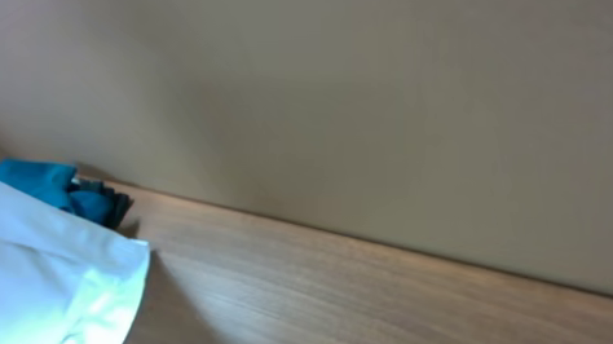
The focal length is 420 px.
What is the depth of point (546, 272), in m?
0.455
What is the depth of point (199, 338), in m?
0.549
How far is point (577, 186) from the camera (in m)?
0.332
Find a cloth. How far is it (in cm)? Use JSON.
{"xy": [80, 197], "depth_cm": 65.3}
